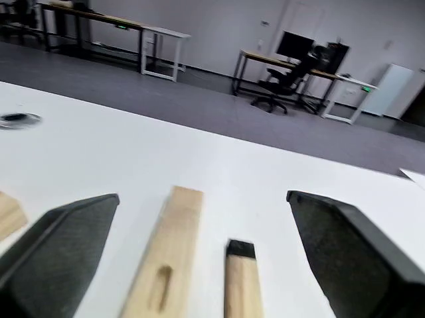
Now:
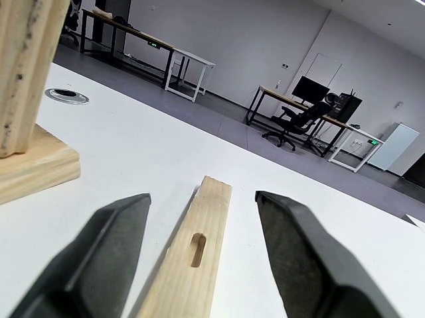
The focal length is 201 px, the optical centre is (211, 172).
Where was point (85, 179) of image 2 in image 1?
hidden
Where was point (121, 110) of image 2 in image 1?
[86, 123]
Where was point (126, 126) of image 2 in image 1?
[94, 141]
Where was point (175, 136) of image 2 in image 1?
[149, 140]
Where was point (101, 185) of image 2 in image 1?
hidden
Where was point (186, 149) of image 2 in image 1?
[162, 152]
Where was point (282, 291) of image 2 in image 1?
on the gripper
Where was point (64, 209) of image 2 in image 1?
hidden
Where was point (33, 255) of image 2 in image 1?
out of view
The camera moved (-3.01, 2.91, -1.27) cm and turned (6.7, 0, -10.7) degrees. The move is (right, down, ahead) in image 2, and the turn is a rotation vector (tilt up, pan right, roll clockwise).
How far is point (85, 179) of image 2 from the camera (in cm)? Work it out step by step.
Same point in image 1: hidden, so can't triangulate
Estimated depth ≈ 19.8 cm
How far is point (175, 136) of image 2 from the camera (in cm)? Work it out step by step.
Same point in image 1: (149, 140)
Lens distortion: small
With the camera's turn undone = (149, 140) rotated by (-6.7, 0, 10.7) degrees = (155, 153)
Parallax in x = 155 - 175 = -20 px
Pixels from centre = 155 - 211 = -56 px
Depth = (focal length × move right - pixels from centre × move ahead) / parallax = (201 × (-3.01) - (-56) × (-1.27)) / (-20) = (-605.01 - 71.12) / (-20) = -676.13 / (-20) = 33.8 cm
